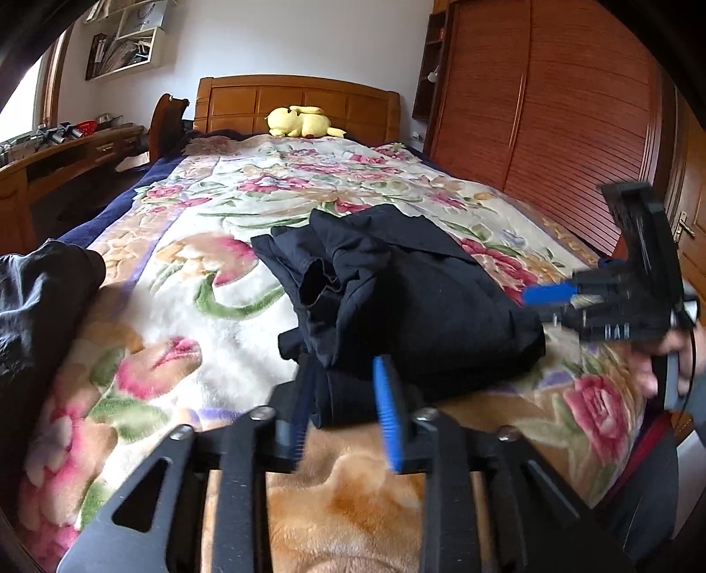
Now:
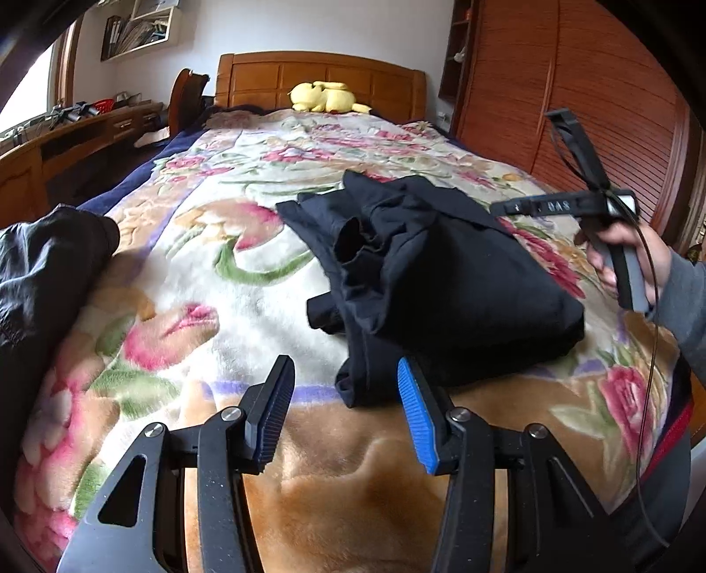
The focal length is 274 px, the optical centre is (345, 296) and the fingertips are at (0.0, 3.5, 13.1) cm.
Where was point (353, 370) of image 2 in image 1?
[319, 396]
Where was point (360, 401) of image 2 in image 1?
[326, 423]
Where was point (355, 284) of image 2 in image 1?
[318, 321]
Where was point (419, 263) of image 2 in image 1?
[366, 309]
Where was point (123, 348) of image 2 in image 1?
[116, 379]
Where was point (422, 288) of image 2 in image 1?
[373, 328]
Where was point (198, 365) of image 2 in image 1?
[185, 394]
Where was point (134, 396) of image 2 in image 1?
[129, 422]
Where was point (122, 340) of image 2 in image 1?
[114, 371]
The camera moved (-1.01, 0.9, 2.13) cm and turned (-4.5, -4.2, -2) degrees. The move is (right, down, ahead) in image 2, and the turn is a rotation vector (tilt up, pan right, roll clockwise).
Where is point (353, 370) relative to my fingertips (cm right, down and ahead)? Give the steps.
In image 1: (319, 396)
Lens distortion: too large to triangulate
Estimated depth ~ 13.0 cm
Right of the camera = (x - centre x) * depth / focal length = (353 - 345) * 13.0 / 274 = 0.4 cm
Down from the camera = (y - centre y) * depth / focal length = (370 - 296) * 13.0 / 274 = 3.5 cm
From the fingertips = (right, down, depth) - fingertips = (0.4, 3.5, 13.0) - (0.0, 3.5, 13.1) = (0.4, 0.0, -0.1) cm
Would the fingertips close on that exact spot? yes
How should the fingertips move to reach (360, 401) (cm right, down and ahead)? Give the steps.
In image 1: (326, 423)
Lens distortion: too large to triangulate
Estimated depth ~ 13.5 cm
Right of the camera ~ 0.8 cm
Down from the camera ~ 5.5 cm
From the fingertips = (right, down, depth) - fingertips = (0.8, 5.5, 13.5) - (0.0, 3.5, 13.1) = (0.8, 2.0, 0.4) cm
Would the fingertips close on that exact spot? no
